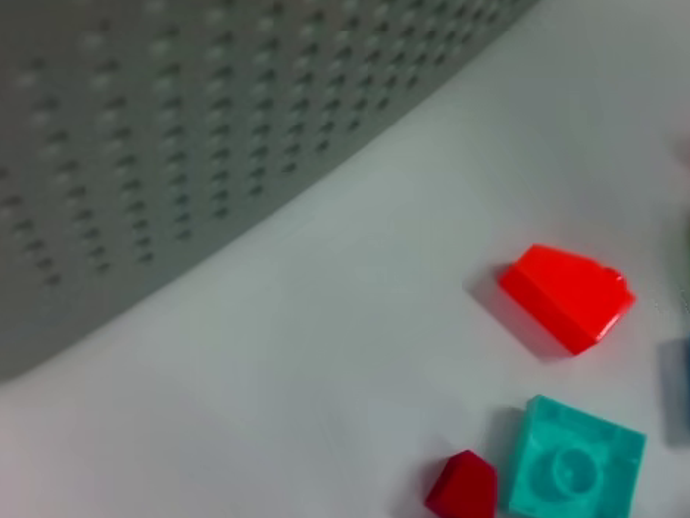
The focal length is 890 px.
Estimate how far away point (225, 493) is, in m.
0.23
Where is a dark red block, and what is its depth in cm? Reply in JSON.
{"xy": [575, 296], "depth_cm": 24.8}
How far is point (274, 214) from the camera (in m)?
0.26
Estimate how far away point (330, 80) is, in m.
0.19
